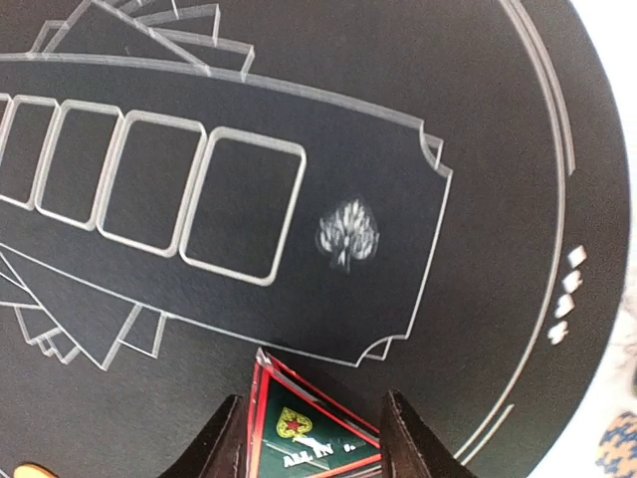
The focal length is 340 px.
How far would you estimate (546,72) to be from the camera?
0.365ft

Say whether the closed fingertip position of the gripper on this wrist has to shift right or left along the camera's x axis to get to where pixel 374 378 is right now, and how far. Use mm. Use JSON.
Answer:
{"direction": "right", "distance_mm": 21}

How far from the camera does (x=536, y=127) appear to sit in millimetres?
111

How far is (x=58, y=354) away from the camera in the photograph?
111mm

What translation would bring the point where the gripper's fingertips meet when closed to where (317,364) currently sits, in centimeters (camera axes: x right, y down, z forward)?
(0.1, -0.8, 1.8)

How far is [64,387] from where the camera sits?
0.111 meters

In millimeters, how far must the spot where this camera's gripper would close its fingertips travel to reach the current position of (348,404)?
23

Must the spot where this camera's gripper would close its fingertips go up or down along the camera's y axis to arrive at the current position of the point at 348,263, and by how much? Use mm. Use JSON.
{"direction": "up", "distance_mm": 43}

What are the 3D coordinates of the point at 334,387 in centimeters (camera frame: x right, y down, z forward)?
(0.9, 5.3, 11.2)

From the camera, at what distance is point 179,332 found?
0.364 ft

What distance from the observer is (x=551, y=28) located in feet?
0.364

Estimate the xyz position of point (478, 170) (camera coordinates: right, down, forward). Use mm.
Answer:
(60, -23, 111)

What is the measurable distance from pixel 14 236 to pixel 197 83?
0.103 m

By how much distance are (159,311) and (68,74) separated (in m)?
0.107

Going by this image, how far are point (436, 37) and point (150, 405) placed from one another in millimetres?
179

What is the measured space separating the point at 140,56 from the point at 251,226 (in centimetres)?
8.1

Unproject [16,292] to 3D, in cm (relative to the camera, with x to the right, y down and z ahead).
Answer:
(-12.8, 2.4, 11.0)

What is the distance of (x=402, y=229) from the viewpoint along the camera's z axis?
11.1 centimetres

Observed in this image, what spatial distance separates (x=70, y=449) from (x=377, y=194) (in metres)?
0.175

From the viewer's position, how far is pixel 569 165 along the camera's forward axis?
0.367 feet

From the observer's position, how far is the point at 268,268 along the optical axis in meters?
0.111
